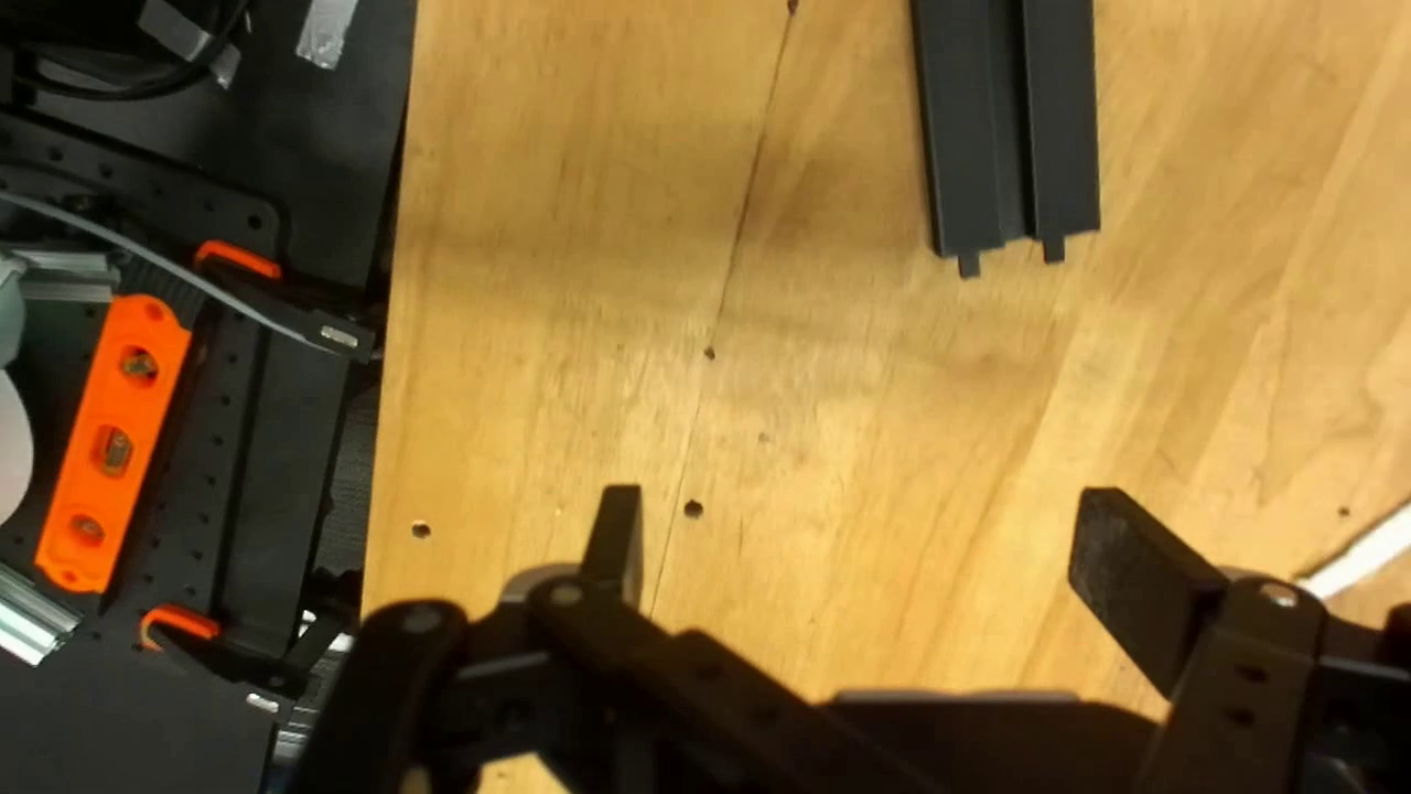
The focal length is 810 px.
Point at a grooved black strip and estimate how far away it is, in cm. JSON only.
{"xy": [960, 145], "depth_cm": 31.9}
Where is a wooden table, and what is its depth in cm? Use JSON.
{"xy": [552, 275], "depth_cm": 35.1}
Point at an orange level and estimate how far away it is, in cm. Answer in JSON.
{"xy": [122, 397], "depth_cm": 42.7}
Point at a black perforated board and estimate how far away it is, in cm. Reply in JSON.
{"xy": [197, 462], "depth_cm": 46.3}
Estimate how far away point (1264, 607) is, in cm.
11.2
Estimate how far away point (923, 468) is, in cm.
37.6
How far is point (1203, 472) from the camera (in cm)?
37.4
